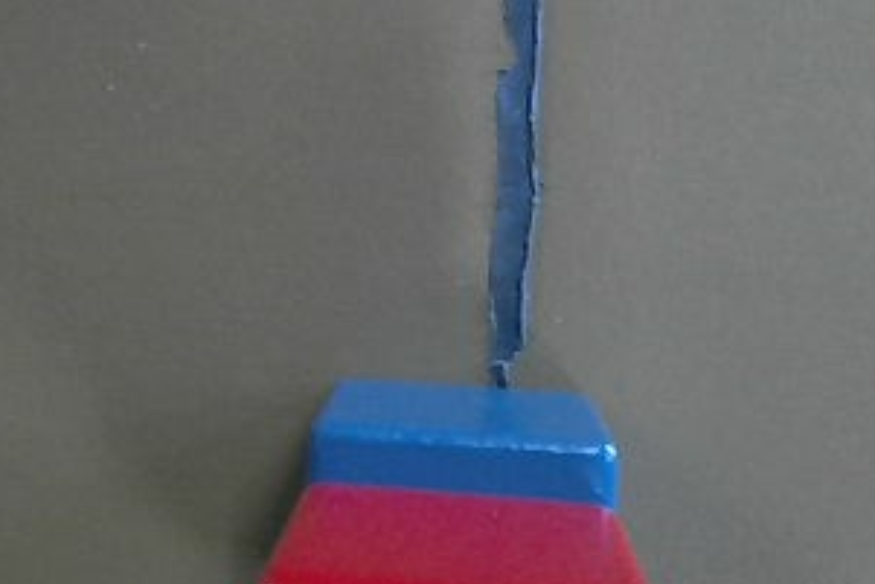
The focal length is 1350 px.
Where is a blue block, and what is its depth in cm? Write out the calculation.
Position in the image: (382, 431)
Edges: (316, 426), (614, 452)
Size in the image = sqrt((614 - 316)^2 + (452 - 426)^2) = 299 px
True size ≈ 4.8 cm
Distance = focal length * true size / size in the image = 1350 * 4.8 / 299 = 21.7 cm
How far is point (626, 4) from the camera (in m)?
0.26
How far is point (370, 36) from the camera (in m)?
0.26
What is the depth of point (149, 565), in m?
0.27
